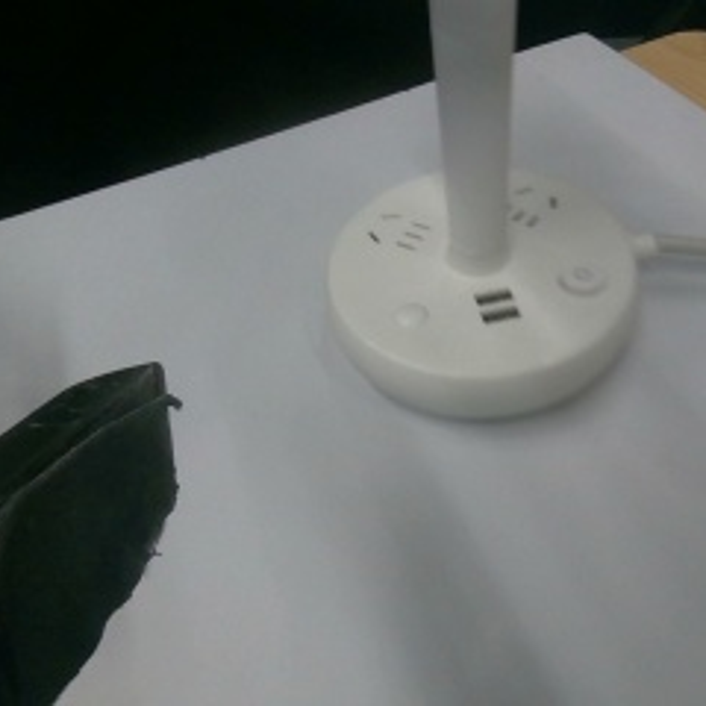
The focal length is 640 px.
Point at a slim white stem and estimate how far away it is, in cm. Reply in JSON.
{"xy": [475, 133], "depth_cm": 19.2}
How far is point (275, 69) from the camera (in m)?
0.411
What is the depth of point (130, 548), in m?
0.077
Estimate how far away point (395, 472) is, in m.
0.217
